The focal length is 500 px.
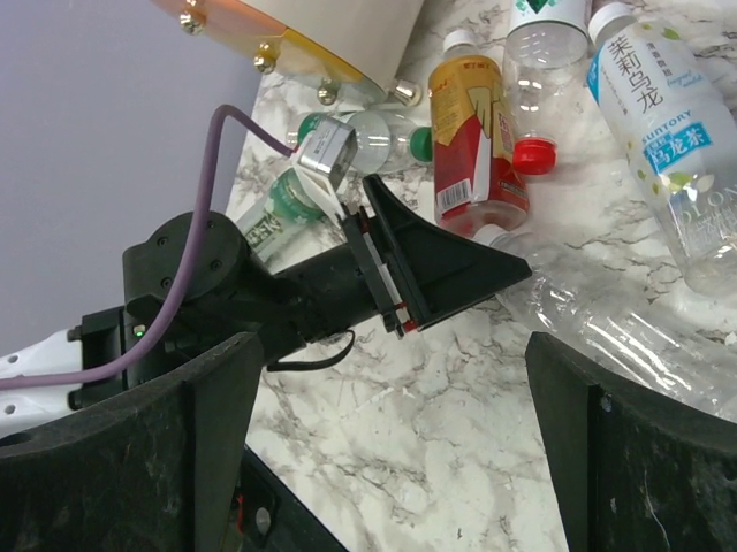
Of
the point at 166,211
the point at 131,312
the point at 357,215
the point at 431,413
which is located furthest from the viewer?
the point at 166,211

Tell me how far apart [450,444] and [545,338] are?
0.32 metres

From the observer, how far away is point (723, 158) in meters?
0.25

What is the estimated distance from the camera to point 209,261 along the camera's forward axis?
0.902ft

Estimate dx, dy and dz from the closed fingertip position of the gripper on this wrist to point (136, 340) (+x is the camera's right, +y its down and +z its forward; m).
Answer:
(-0.149, 0.021, 0.172)

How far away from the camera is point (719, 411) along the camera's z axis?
0.28 meters

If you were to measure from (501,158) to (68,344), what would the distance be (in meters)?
0.33

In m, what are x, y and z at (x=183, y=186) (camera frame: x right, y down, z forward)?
(-0.294, -0.143, 0.829)

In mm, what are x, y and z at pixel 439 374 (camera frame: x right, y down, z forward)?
(65, 89, 449)

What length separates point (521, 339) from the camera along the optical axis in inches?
15.42

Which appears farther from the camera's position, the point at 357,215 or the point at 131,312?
the point at 357,215

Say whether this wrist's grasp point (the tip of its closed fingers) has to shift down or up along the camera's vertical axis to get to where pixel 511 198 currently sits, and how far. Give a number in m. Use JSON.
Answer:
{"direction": "up", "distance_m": 0.079}

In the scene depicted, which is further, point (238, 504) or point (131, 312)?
point (238, 504)

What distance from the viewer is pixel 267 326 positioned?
307mm

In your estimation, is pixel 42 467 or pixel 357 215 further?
pixel 357 215

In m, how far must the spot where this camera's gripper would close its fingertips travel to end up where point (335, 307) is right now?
0.17

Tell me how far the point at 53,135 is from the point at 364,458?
23.80 inches

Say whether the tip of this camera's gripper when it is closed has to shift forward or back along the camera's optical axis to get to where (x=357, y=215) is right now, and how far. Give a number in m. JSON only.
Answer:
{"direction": "forward", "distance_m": 0.171}

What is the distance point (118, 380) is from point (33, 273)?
54.1 cm

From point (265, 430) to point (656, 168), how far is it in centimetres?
54.2

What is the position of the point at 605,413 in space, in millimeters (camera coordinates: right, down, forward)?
(43, 25, 86)

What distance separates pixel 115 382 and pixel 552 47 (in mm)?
369

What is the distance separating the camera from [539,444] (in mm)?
365

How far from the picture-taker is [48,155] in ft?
2.36

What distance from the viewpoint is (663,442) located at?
66mm

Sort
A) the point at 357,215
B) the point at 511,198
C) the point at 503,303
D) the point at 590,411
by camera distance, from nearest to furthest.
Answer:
the point at 590,411
the point at 357,215
the point at 511,198
the point at 503,303

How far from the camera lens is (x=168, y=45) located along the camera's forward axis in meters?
0.77
